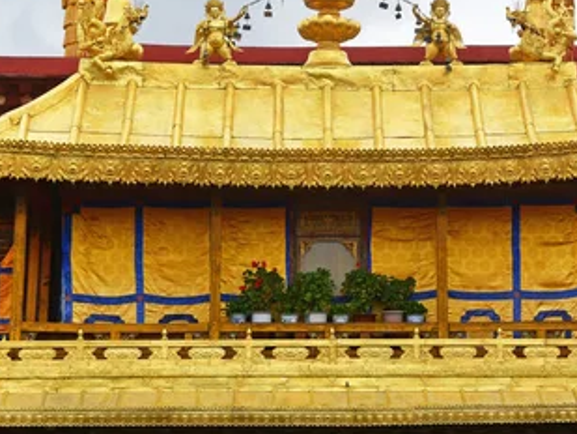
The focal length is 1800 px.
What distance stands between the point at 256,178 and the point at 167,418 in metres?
3.45

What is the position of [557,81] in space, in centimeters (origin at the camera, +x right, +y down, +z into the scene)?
(381, -192, 2543)

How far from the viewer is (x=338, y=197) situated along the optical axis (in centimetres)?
2516

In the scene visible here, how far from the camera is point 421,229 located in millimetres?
25061

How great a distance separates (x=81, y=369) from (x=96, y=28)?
5203mm

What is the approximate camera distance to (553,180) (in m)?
23.7

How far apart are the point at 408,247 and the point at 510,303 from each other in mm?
1616

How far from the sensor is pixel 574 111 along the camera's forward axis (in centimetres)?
2478

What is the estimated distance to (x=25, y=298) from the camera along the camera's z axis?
24786 mm

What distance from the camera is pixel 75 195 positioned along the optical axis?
2512cm

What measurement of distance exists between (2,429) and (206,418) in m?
2.55

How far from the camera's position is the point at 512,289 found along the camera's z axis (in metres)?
24.8

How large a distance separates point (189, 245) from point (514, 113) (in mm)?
4881

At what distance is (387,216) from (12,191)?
515 centimetres

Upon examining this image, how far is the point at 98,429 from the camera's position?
906 inches

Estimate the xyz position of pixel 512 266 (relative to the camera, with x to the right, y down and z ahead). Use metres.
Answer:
(3.09, 0.68, 24.84)

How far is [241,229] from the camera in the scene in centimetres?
2515

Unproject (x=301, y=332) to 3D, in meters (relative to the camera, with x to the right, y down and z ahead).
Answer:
(0.17, 1.52, 24.02)
